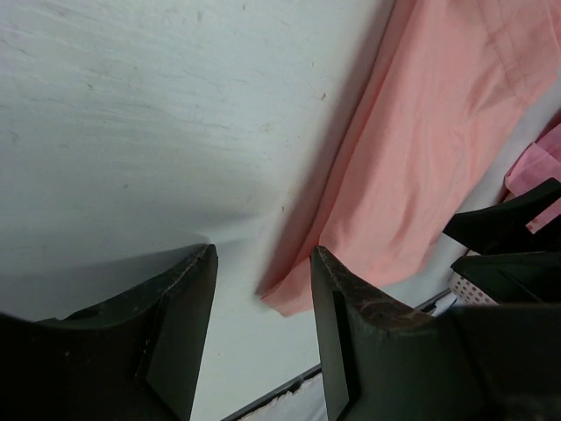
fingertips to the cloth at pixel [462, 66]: 0.14 m.
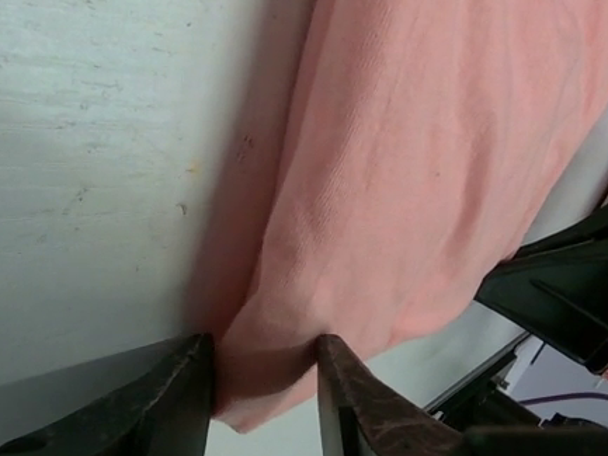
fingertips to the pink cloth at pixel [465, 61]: 0.10 m.
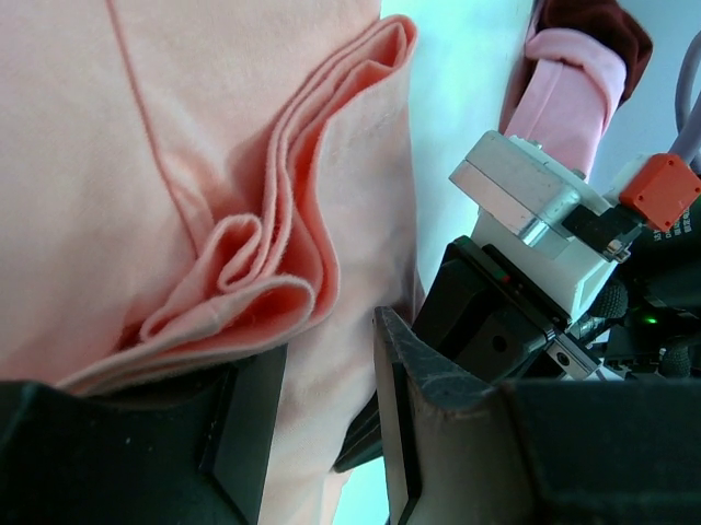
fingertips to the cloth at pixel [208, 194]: 0.06 m.
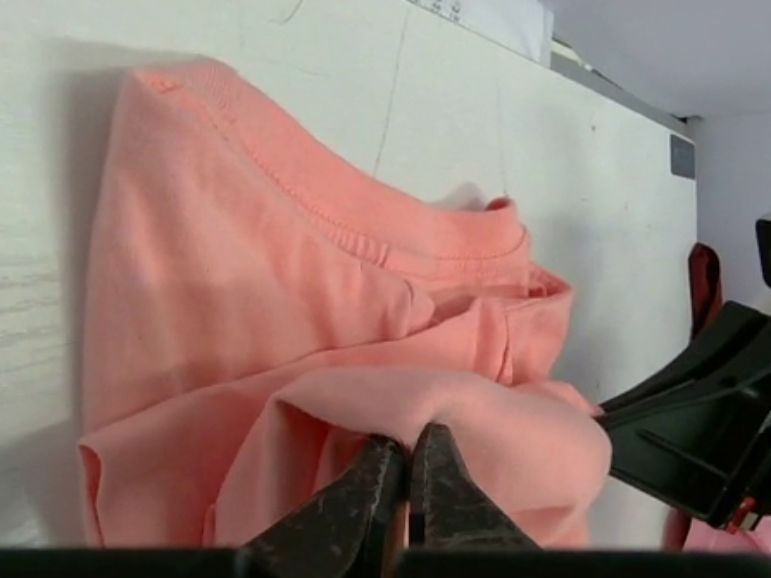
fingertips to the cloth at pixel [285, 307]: 0.06 m.
